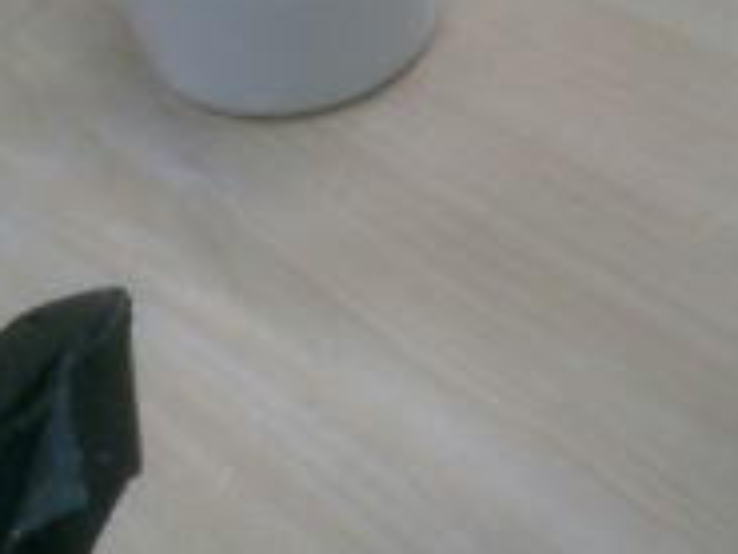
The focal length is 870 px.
the spot at pixel (357, 69) distance from lens: 20.5 centimetres.
camera range to the spot at pixel (273, 21): 18.9 centimetres.
the spot at pixel (225, 284) minus the spot at pixel (101, 412) depth: 9.0 centimetres.
camera-to-spot at pixel (648, 137) distance: 19.6 centimetres.
sensor-to-spot at pixel (233, 1) distance: 18.6 centimetres.
distance the spot at pixel (357, 69) to the spot at pixel (273, 21): 2.5 centimetres.
range to the spot at pixel (488, 273): 17.7 centimetres.
